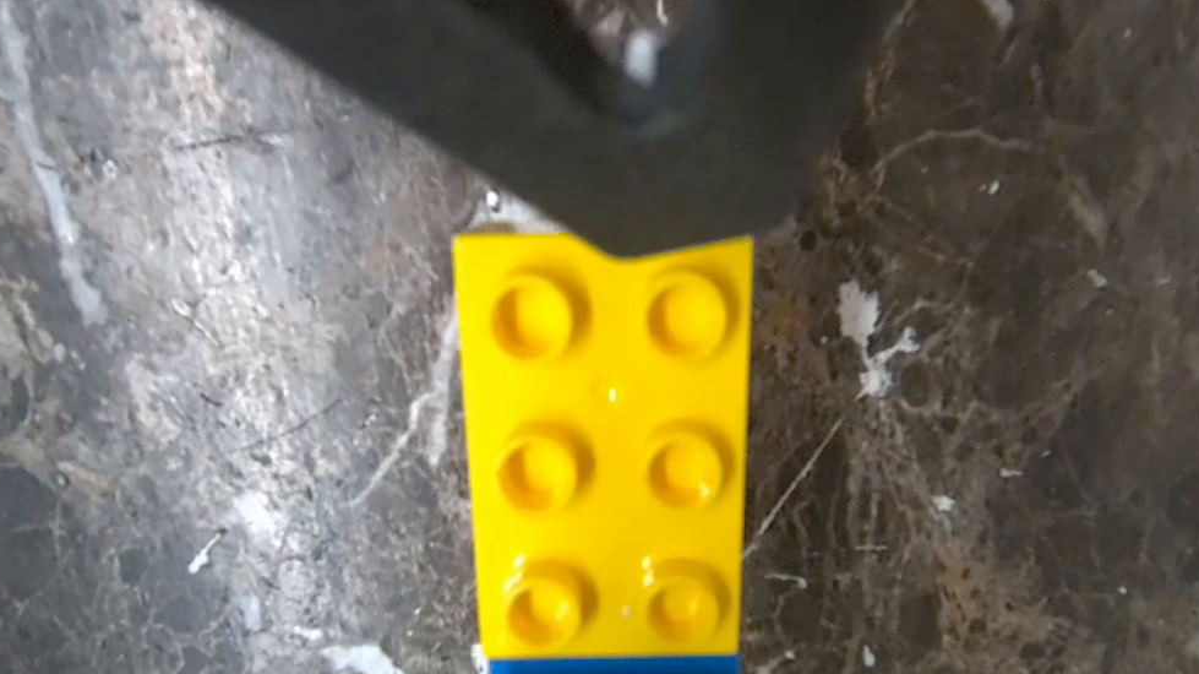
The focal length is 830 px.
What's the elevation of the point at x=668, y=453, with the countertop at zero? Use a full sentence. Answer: Relative to the countertop, the height of the point at x=668, y=453 is 5.9 cm.
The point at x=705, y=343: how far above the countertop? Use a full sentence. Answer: Relative to the countertop, the height of the point at x=705, y=343 is 5.9 cm.
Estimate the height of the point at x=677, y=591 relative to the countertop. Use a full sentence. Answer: Relative to the countertop, the height of the point at x=677, y=591 is 6.0 cm.
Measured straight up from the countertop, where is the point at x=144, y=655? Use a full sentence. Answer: Relative to the countertop, the height of the point at x=144, y=655 is 0.0 cm.
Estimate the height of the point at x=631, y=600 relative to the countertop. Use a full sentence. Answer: Relative to the countertop, the height of the point at x=631, y=600 is 6.0 cm.
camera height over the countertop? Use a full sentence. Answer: The lens's height over the countertop is 14.7 cm.
